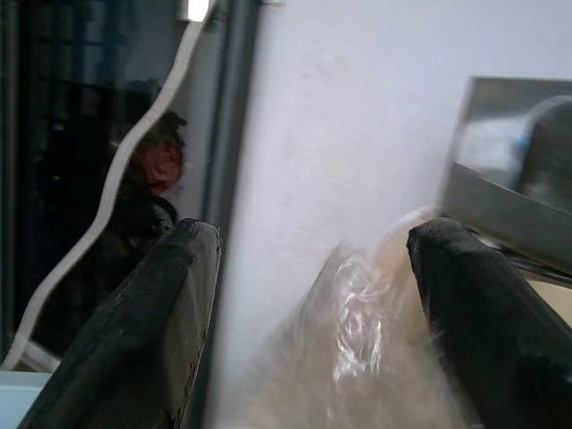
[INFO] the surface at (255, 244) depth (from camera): 24.9 inches
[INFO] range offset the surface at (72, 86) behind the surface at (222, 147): 9.4 inches
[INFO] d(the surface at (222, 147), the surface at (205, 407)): 19.4 inches
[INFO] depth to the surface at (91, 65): 32.3 inches
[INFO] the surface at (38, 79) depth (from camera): 34.0 inches
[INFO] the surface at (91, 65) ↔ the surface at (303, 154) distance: 22.9 inches
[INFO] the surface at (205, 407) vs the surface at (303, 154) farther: the surface at (205, 407)
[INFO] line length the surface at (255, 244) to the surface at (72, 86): 24.0 inches
